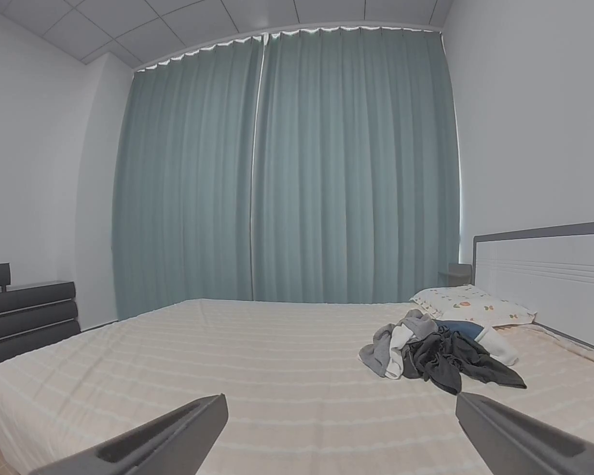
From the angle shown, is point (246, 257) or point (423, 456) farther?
point (246, 257)

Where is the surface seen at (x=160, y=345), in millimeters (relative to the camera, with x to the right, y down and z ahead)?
(-522, 380, 834)

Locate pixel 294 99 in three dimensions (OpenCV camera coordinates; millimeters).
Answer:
(-49, -1201, 2092)

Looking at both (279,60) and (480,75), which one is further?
(279,60)

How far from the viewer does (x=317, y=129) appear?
2.033 meters

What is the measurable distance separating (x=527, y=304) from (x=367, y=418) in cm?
101.4

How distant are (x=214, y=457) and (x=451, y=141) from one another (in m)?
2.365

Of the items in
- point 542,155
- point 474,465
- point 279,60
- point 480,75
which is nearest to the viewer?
point 474,465

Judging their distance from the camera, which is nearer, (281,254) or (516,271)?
(516,271)

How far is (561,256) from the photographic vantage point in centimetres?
64.1

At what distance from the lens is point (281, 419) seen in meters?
0.423

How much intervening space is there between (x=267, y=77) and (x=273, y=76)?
5.8 centimetres

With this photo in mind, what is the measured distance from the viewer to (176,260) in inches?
88.87

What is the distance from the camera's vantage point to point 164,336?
0.931 metres

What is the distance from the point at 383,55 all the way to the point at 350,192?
1358 mm

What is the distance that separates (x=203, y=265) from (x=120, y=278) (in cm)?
108.0

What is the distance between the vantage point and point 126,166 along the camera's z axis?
96.26 inches

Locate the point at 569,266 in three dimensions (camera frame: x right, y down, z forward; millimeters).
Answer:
(999, 67, 593)

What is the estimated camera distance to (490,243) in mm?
1222

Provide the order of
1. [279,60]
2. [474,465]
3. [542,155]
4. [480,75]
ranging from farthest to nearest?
[279,60] > [480,75] > [542,155] > [474,465]

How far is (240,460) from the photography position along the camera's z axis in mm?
308

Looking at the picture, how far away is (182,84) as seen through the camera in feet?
7.766

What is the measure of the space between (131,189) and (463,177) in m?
3.069
